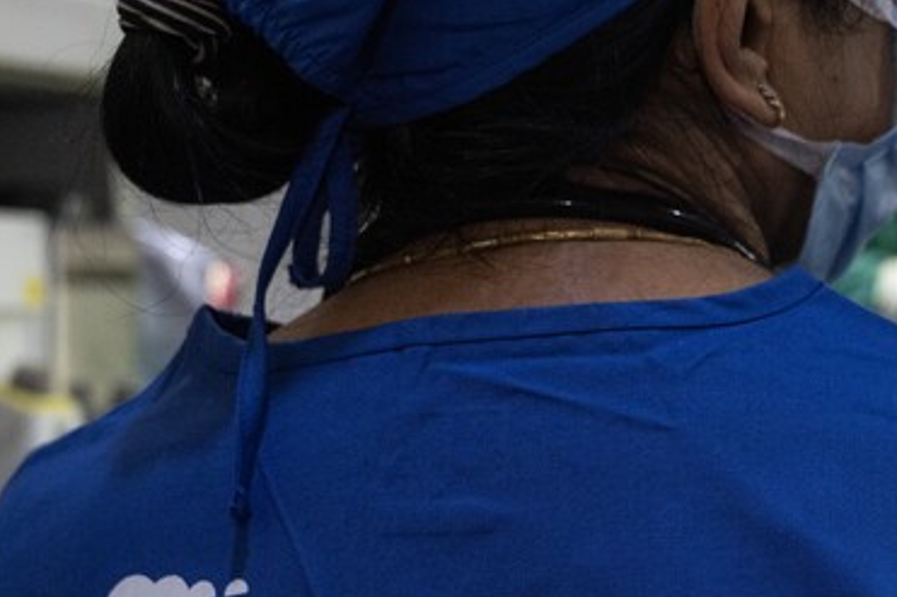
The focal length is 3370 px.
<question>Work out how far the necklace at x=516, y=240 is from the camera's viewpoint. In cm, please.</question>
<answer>about 115.0cm</answer>
